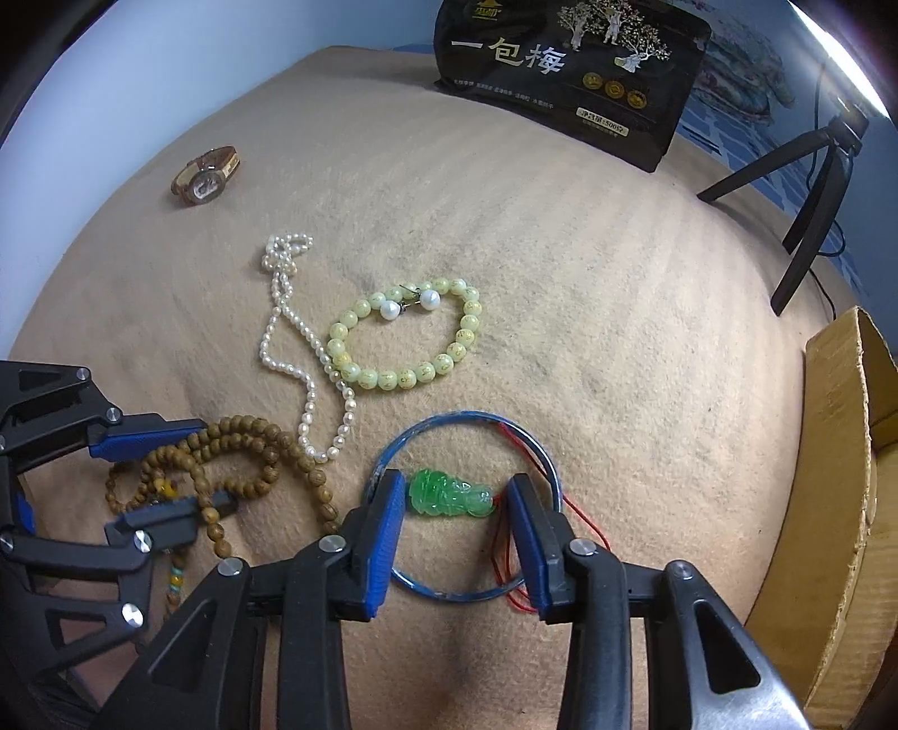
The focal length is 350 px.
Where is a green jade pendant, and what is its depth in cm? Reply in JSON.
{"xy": [449, 494], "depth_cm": 11.6}
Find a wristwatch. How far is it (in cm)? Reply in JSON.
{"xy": [205, 175], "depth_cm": 17.5}
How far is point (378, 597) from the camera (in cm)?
6.9
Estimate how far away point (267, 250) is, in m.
0.158
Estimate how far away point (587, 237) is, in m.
0.171
